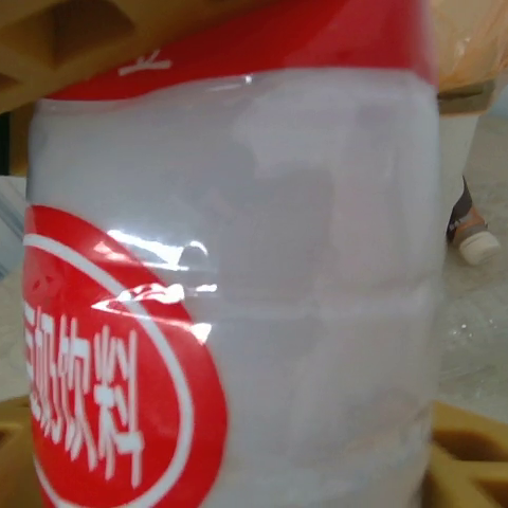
end effector tip to the red label seen at (124, 391) distance:
4.6cm.
the white cap seen at (481, 249) side relative to gripper (left/right):
Right.
the white cap seen at (481, 249) distance to camera:
39.7cm.
